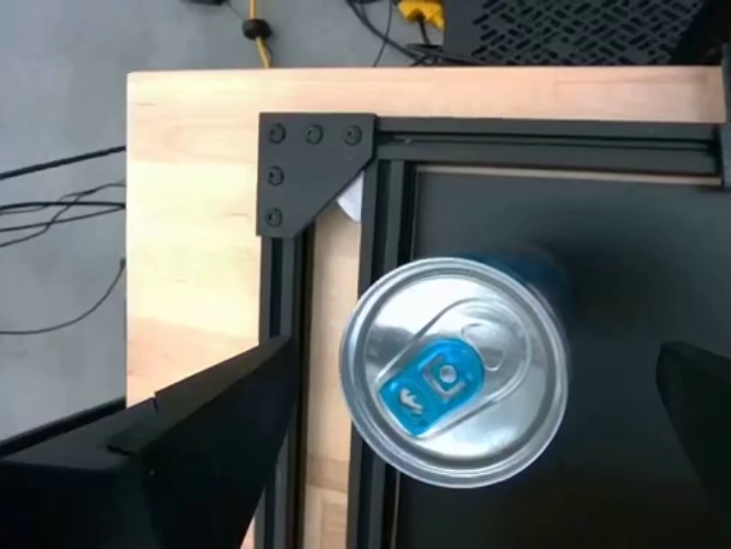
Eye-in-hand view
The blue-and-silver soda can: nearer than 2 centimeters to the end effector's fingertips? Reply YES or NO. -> YES
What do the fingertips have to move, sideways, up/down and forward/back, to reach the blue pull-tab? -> left 0.9 centimeters, down 0.1 centimeters, back 0.5 centimeters
